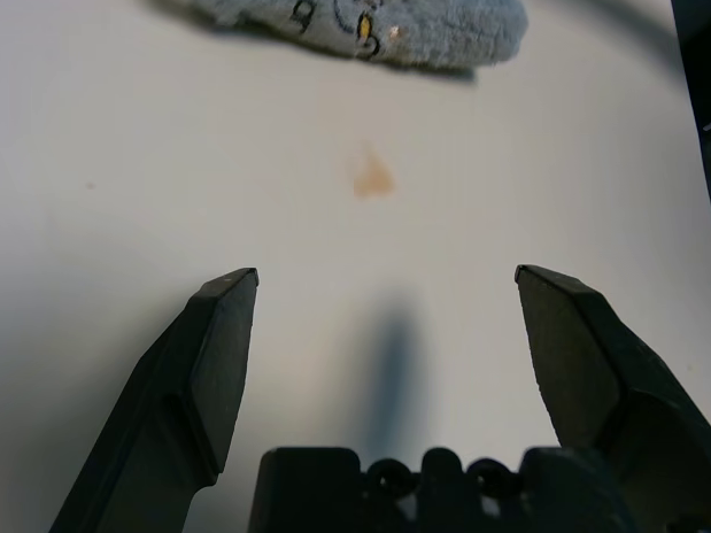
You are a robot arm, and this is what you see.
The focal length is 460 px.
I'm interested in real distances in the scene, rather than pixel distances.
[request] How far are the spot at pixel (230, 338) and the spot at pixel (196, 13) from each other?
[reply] 157 millimeters.
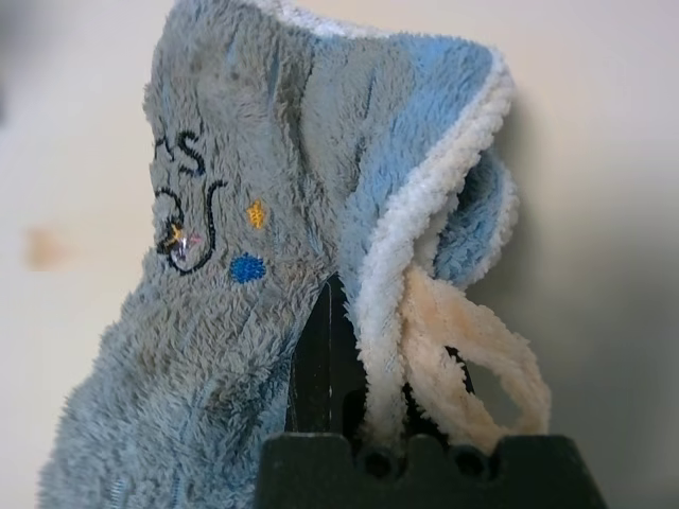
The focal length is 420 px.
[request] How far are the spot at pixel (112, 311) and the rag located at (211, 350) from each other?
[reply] 49 millimeters.
